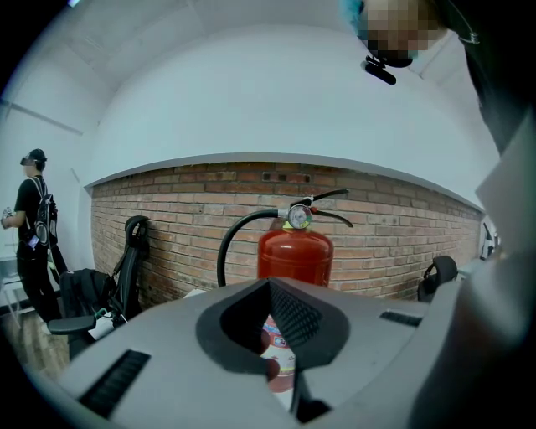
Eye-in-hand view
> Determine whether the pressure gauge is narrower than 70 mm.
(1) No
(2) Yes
2
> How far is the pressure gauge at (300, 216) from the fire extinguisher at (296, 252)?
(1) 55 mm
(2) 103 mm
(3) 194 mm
1
